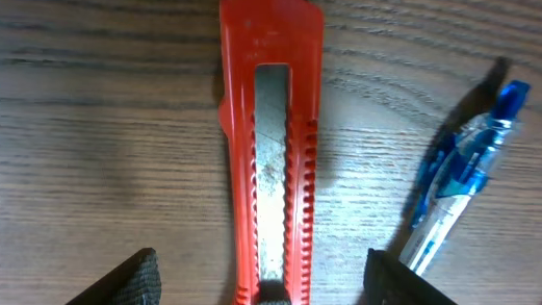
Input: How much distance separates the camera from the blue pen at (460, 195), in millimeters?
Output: Approximately 106 mm.
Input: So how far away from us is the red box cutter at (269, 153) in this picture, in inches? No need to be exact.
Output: I'd estimate 4 in.
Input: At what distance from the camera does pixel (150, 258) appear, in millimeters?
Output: Somewhere near 88 mm.
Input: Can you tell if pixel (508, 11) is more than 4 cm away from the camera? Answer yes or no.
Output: Yes.
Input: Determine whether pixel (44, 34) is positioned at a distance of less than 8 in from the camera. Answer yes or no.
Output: Yes.
